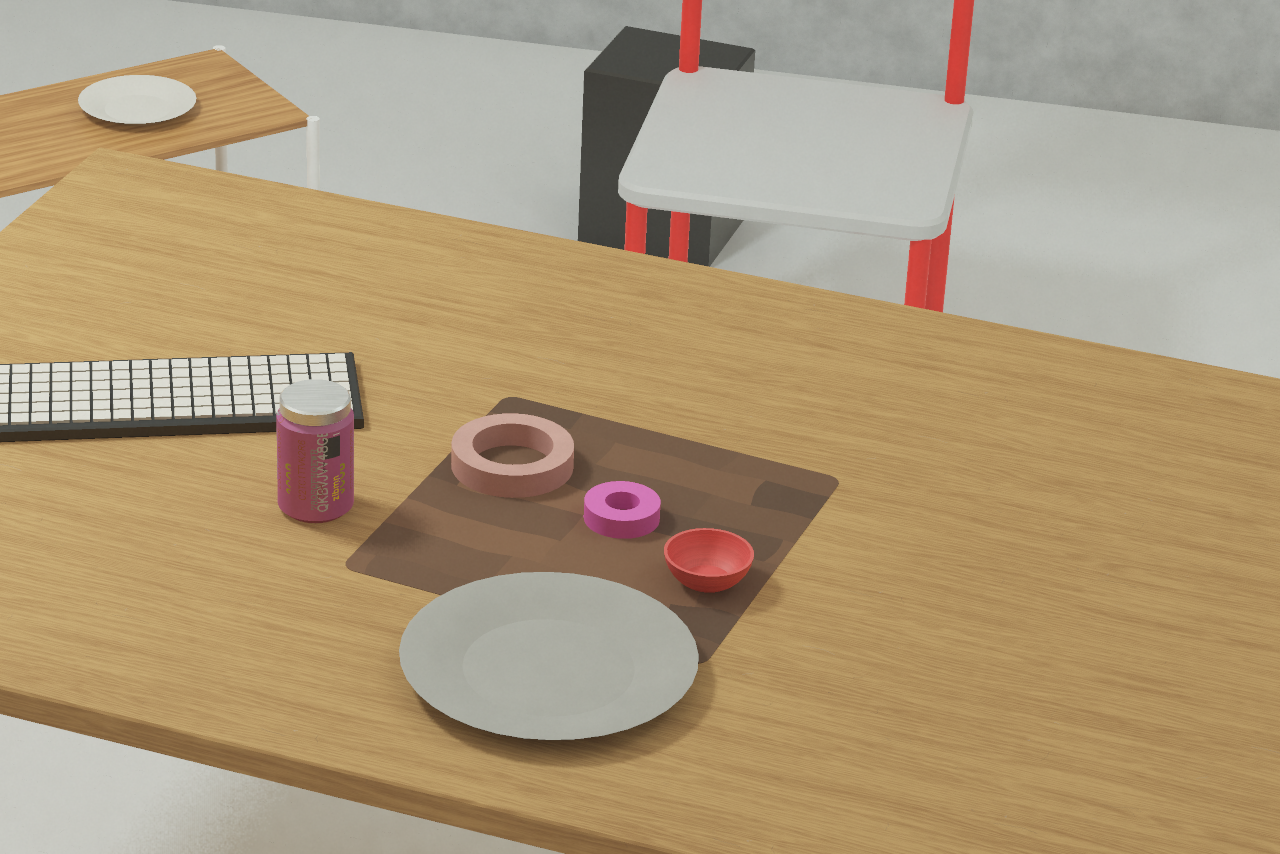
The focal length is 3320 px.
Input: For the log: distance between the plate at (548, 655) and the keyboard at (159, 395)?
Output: Approx. 2 feet.
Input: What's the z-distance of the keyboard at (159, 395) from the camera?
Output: Approx. 10 feet.
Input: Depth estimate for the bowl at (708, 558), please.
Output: Approx. 10 feet.
